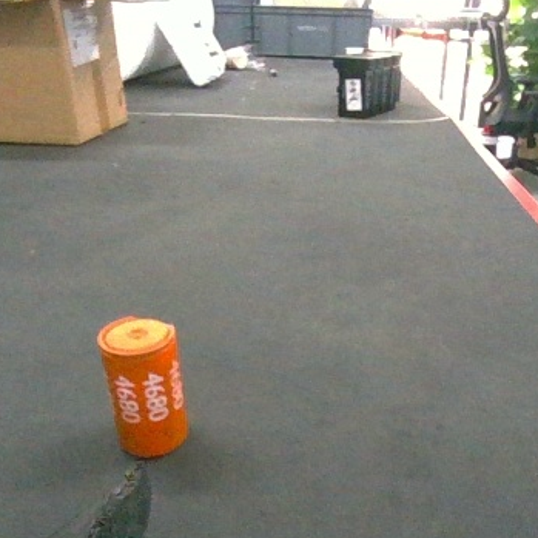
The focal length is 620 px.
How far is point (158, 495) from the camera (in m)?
0.363
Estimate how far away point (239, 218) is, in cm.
81.7
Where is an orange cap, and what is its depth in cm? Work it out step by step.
Location: (144, 389)
Edges: (133, 316), (157, 456)
Size in pixels = sqrt((157 - 133)**2 + (456 - 316)**2) = 142 px
Real size ~ 8.9 cm
Distance from the camera = focal length * real size / size in pixels = 620 * 8.9 / 142 = 38.9 cm
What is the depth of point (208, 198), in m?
0.896
